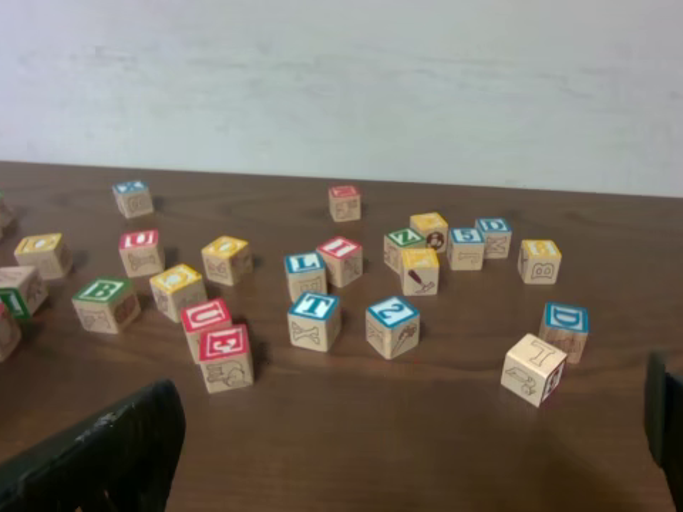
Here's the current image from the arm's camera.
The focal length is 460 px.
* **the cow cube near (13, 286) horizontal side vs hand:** left
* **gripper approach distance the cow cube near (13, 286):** 9.1 in
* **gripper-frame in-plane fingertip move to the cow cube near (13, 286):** 11.9 in to the left; 3.8 in down
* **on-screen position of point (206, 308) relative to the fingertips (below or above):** above
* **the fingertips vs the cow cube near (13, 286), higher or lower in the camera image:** lower
